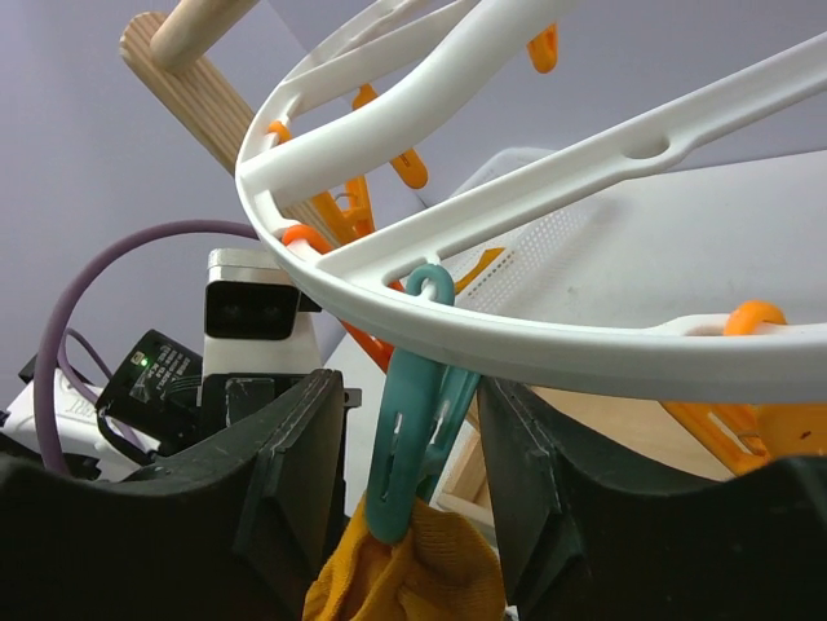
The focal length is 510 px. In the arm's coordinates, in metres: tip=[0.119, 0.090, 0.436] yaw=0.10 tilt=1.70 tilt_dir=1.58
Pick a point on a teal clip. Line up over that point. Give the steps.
Teal clip: at (415, 401)
Where the gripper would land: (400, 372)
Gap right in the image ≈ 0.006 m
Gap up in the image ≈ -0.016 m
Image right, in the arm's axes = (cos(yaw), sin(yaw)) = (cos(0.10), sin(0.10)) = (0.995, 0.100)
Image up, in the arm's axes = (-sin(yaw), cos(yaw)) = (-0.100, 0.995)
Move = gap right · image right + gap up · image up = 0.006 · (0.995, 0.100) + (-0.016) · (-0.100, 0.995) = (0.008, -0.015) m
Goal = tip + move = (0.119, 0.090) + (0.008, -0.015) = (0.127, 0.075) m
Length of the move = √(0.008² + (-0.015)²) = 0.017 m
Lined up already (within 0.02 m)? 0.017 < 0.02, so yes
